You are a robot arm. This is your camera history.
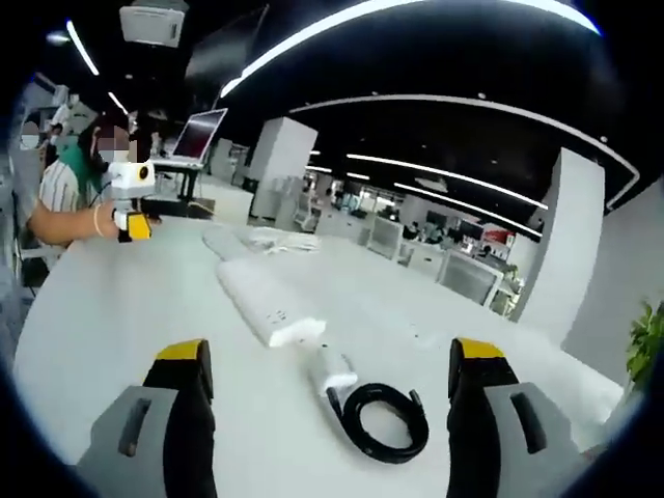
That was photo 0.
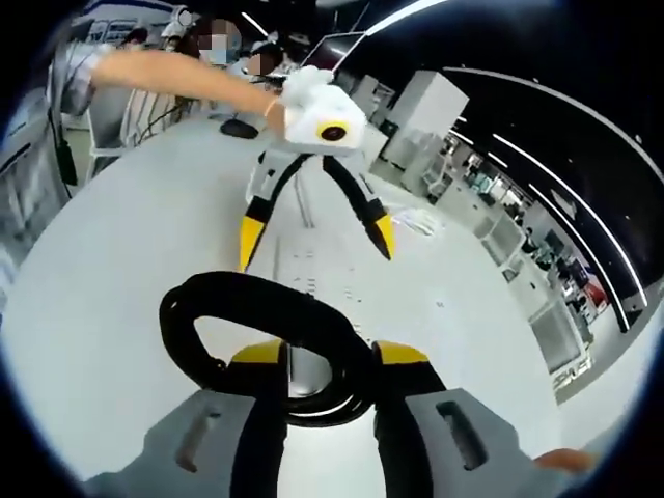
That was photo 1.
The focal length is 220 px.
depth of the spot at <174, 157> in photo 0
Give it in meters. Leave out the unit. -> 0.77
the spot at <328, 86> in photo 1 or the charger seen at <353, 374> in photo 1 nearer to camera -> charger seen at <353, 374> in photo 1
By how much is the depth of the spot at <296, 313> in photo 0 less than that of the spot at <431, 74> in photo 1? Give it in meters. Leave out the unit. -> 2.92
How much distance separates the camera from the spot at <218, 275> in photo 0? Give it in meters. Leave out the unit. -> 0.35
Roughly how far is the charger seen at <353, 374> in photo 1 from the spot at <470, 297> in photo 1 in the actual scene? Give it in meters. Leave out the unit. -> 0.44
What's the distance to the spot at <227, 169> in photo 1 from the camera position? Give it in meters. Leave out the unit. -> 0.34
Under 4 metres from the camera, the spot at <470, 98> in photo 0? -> Yes
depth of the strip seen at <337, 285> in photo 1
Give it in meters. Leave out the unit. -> 0.24
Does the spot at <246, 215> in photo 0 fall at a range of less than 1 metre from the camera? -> No
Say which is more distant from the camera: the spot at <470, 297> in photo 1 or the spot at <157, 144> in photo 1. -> spot at <470, 297> in photo 1
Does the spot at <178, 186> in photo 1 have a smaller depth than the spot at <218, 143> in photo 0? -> Yes
